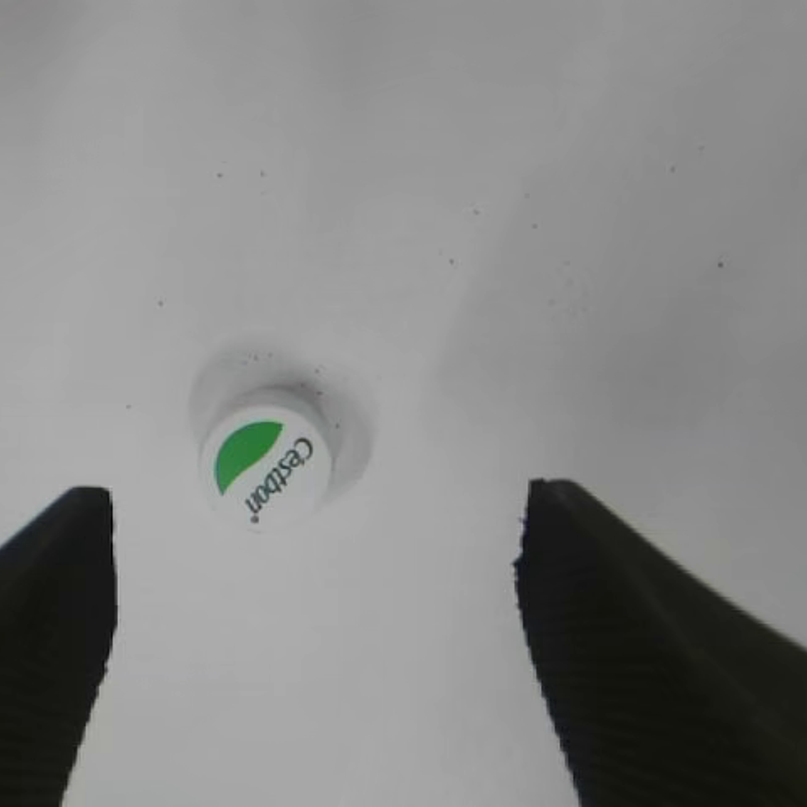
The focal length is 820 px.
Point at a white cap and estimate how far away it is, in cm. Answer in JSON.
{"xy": [266, 454], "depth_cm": 18.6}
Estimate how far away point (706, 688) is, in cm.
7.1
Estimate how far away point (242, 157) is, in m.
0.181
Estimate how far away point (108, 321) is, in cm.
18.9
